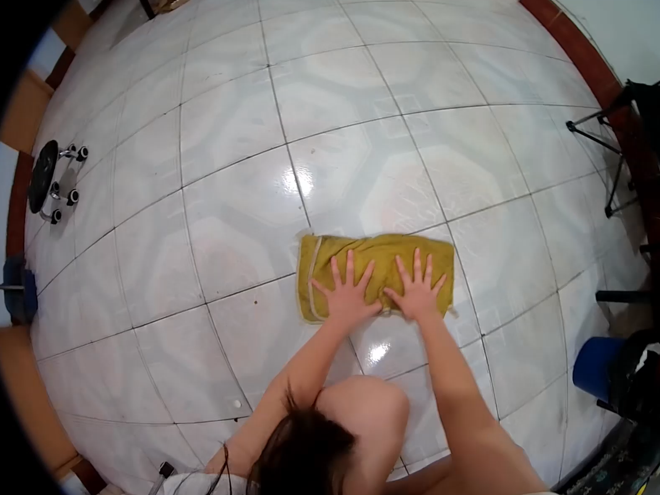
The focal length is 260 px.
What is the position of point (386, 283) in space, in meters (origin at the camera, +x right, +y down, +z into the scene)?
(0.120, 0.076, 0.537)

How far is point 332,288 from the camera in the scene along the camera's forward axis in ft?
1.750

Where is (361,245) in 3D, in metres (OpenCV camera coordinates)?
(0.067, -0.004, 0.547)

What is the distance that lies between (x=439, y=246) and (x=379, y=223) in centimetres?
14.6

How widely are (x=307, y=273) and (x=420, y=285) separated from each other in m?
0.242

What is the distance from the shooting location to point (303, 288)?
550mm

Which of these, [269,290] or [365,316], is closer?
[365,316]

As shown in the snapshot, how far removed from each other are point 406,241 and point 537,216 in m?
0.415

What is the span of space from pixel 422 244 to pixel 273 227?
0.332 m

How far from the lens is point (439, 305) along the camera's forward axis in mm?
526

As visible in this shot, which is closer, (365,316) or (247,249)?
(365,316)

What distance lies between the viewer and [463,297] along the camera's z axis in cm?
53.5

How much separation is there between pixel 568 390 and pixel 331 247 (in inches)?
36.29

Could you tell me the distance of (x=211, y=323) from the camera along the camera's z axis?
0.560 meters

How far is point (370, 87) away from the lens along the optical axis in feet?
1.997

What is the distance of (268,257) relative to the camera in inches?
22.19

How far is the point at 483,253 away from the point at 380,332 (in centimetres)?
31.2

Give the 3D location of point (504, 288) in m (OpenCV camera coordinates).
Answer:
(0.430, 0.104, 0.533)

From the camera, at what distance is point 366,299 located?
0.530 metres

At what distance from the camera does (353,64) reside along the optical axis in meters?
0.618
